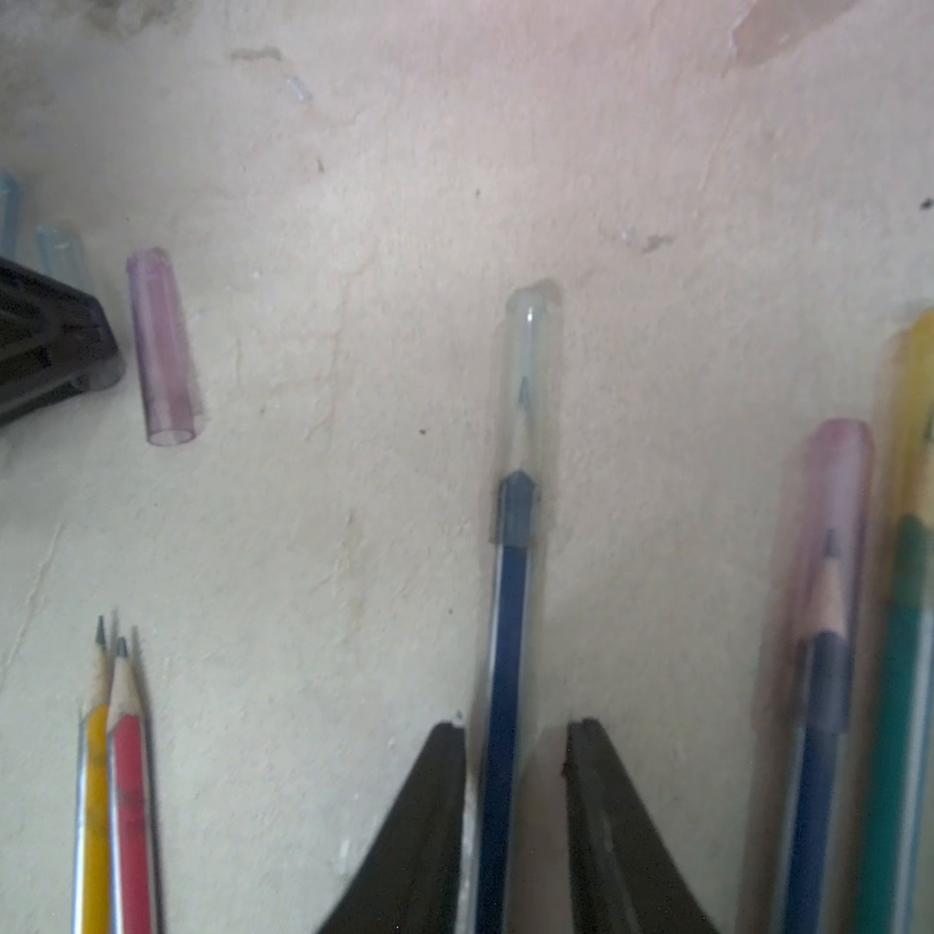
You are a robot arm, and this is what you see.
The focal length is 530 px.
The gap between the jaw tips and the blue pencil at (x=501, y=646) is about 0.019 m.
